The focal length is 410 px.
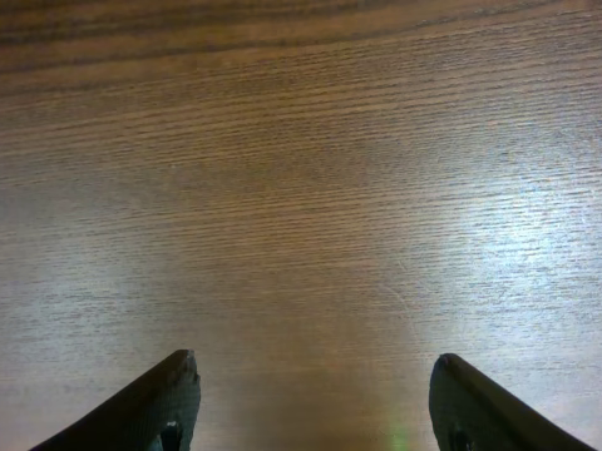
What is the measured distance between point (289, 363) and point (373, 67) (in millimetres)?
173

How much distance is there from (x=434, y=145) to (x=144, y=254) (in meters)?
0.150

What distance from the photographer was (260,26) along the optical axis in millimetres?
154

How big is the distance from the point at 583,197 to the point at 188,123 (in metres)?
0.179

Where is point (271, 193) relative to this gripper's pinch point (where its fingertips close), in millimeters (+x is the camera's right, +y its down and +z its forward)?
(-16, -49, 94)

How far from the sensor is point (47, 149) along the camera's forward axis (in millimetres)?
184

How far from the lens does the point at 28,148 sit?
18.5 cm

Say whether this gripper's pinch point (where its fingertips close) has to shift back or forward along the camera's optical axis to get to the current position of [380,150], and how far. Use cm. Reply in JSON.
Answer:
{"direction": "forward", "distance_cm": 8.0}

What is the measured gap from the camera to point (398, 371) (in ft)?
0.796

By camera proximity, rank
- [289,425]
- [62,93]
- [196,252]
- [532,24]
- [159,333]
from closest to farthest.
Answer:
1. [532,24]
2. [62,93]
3. [196,252]
4. [159,333]
5. [289,425]

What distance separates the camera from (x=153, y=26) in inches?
6.15

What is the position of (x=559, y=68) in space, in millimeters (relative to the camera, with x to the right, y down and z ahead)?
(101, -61, 154)

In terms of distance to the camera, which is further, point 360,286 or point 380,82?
point 360,286

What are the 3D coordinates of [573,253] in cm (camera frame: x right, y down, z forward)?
(13.5, 1.4, 19.5)

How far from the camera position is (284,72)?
0.530 ft

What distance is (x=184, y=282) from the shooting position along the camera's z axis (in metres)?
0.218

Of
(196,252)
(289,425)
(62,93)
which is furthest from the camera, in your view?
(289,425)

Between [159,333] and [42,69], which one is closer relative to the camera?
[42,69]

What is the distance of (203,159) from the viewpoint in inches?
7.17

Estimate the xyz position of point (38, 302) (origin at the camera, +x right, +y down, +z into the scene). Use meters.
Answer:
(-0.147, 0.043, 0.231)

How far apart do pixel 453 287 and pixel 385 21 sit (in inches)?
5.21

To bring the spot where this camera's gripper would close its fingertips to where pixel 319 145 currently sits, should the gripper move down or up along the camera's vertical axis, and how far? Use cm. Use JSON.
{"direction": "up", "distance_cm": 6.9}

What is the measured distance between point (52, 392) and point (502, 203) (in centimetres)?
29.6

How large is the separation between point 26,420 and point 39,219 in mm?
173

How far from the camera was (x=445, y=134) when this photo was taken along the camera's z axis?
0.170m

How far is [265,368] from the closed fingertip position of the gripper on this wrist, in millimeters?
163
